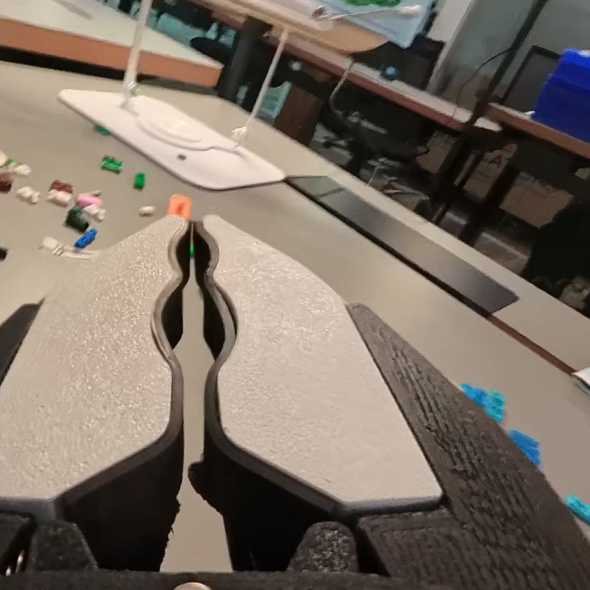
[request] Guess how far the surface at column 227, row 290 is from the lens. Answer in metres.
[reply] About 0.100 metres
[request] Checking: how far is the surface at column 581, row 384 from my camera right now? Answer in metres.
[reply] About 0.442 metres
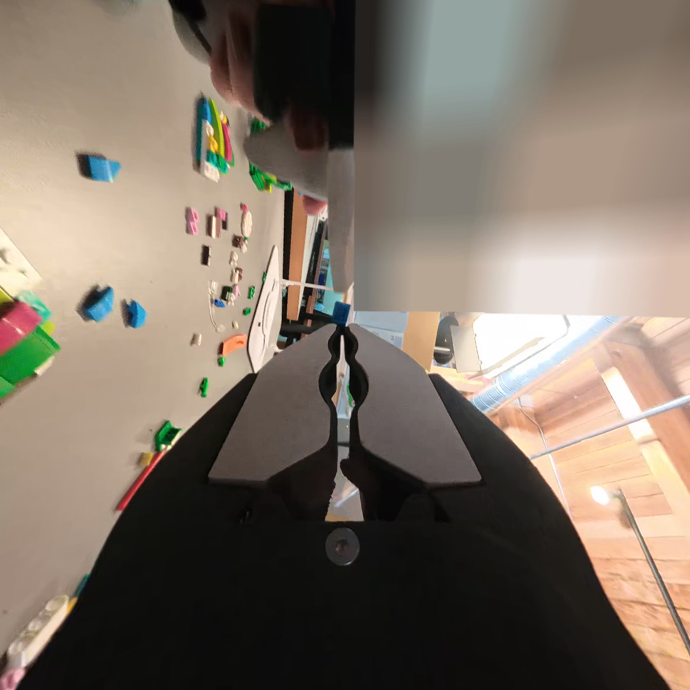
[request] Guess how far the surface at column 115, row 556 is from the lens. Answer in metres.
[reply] About 0.052 metres
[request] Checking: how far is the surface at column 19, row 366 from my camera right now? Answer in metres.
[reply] About 0.090 metres
